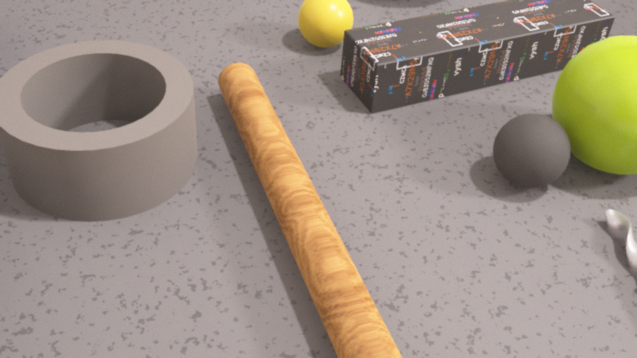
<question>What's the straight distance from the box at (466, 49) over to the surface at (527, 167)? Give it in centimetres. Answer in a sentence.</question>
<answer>The segment joining the box at (466, 49) and the surface at (527, 167) has a length of 10.8 centimetres.</answer>
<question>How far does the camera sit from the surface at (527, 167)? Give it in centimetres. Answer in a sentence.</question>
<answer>The surface at (527, 167) lies at roughly 40.0 centimetres from the camera.</answer>
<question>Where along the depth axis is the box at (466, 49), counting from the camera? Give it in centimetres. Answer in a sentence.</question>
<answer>Along the camera's viewing axis, the box at (466, 49) is 47.3 centimetres out.</answer>
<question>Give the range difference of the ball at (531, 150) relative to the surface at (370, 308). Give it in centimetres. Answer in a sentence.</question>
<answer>The depth gap between the surface at (370, 308) and the farther ball at (531, 150) is 7.7 centimetres.</answer>
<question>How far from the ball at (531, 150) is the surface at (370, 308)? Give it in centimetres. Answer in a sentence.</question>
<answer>In the real scene, the surface at (370, 308) and the ball at (531, 150) are separated by 14.1 centimetres, point to point.</answer>
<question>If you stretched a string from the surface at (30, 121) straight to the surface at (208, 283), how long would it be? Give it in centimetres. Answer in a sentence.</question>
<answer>As the crow flies, the surface at (30, 121) to the surface at (208, 283) is 12.2 centimetres.</answer>
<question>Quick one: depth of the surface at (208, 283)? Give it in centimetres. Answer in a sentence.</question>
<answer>The distance from the camera to the surface at (208, 283) is 35.7 centimetres.</answer>
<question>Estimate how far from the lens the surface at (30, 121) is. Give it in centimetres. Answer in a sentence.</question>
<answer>The range from the camera to the surface at (30, 121) is 36.8 centimetres.</answer>
